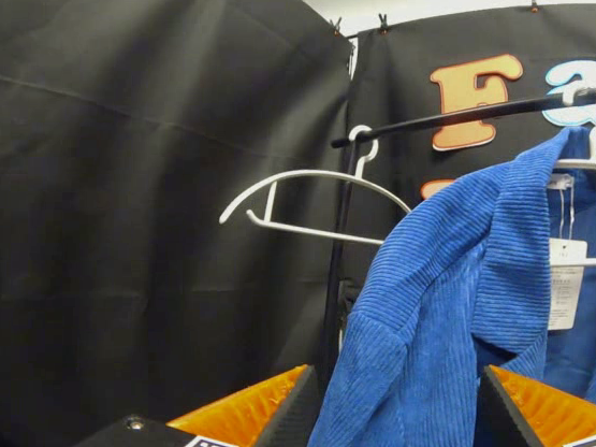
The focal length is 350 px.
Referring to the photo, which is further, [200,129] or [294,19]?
[294,19]

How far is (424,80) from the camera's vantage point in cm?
92.1

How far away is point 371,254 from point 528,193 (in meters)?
0.817

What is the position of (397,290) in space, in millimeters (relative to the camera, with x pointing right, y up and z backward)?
(65, -52, -220)

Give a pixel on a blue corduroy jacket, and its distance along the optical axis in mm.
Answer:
[470,318], 205 mm

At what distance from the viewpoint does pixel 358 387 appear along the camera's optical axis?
19.7 cm

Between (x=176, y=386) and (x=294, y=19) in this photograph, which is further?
(x=294, y=19)

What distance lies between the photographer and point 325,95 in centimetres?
109.9

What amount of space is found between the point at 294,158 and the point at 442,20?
746 mm

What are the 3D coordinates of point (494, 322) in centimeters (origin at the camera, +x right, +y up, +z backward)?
(13.1, -8.2, -20.0)

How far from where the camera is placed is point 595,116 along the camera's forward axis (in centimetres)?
53.0

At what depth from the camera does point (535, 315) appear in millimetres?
192

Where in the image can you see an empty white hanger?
(309, 200)

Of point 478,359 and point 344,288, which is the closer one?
point 478,359

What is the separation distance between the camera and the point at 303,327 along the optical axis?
3.275 feet

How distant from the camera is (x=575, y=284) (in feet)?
0.737

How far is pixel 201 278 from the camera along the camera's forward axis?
78.1cm

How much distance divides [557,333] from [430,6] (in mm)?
1292

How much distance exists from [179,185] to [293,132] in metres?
0.416
